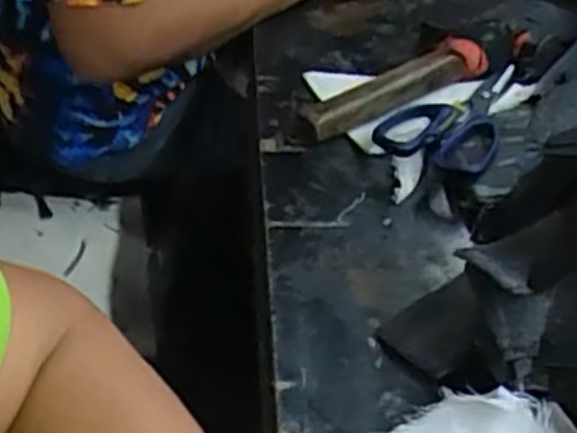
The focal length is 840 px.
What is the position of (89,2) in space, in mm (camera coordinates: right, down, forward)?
(-160, -172, 666)

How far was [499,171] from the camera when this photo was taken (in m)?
0.641

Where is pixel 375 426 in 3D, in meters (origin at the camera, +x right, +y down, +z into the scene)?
(0.047, 0.114, 0.465)

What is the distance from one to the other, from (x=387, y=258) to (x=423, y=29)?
13.04 inches

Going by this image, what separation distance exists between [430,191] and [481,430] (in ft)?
0.750

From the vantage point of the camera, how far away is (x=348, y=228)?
1.940ft

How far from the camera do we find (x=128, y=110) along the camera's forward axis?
2.836ft

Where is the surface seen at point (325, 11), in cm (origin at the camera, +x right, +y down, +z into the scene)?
(3.7, -20.5, 84.7)

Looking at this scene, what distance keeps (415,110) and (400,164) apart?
0.201ft

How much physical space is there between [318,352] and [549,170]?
0.633ft

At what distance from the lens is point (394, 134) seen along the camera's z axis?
0.648 m

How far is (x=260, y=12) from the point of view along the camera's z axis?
825 mm

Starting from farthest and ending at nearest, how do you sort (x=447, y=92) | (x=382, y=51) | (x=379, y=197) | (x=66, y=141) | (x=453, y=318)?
1. (x=66, y=141)
2. (x=382, y=51)
3. (x=447, y=92)
4. (x=379, y=197)
5. (x=453, y=318)

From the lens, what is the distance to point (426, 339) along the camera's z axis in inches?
19.95

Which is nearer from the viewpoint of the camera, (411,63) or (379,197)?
(379,197)

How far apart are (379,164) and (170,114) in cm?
30.6

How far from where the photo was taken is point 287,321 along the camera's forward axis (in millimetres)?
519

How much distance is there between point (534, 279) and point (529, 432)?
77 millimetres

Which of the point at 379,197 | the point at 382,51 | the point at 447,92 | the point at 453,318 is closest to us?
the point at 453,318

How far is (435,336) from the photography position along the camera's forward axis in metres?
0.506

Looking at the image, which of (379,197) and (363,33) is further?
(363,33)

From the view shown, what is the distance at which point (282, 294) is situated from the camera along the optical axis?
0.539 metres

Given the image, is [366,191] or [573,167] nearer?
[573,167]
